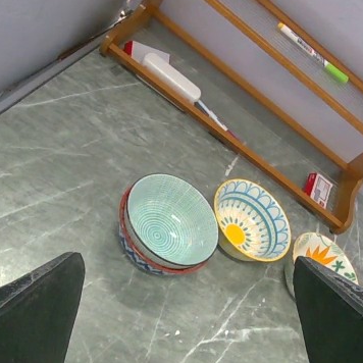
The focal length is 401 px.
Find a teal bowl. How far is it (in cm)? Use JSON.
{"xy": [169, 223], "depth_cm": 45.8}
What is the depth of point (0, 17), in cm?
39.9
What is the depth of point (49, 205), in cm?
44.0
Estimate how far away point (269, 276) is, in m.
0.561
